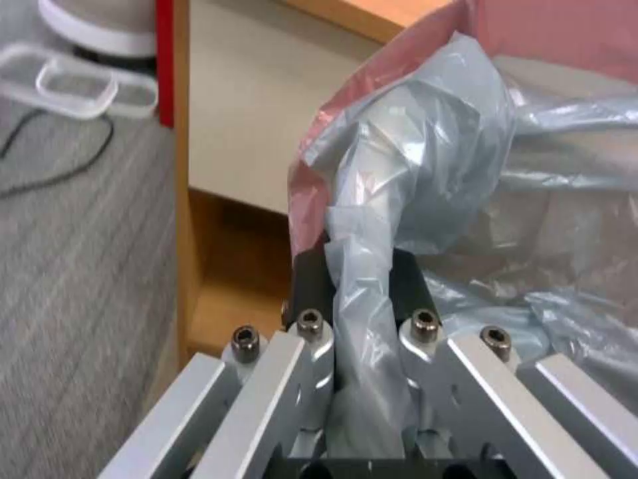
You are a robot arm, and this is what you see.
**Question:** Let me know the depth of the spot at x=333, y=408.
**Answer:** The spot at x=333, y=408 sits about 9.3 cm away.

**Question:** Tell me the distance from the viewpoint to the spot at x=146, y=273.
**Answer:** 57.2 cm from the camera.

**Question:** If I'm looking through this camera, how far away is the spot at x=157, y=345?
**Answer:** 50.6 cm, roughly.

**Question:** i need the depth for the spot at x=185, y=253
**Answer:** Roughly 37.4 cm from the viewpoint.

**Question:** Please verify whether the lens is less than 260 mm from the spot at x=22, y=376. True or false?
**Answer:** False

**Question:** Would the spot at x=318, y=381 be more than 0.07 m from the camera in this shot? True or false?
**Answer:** True

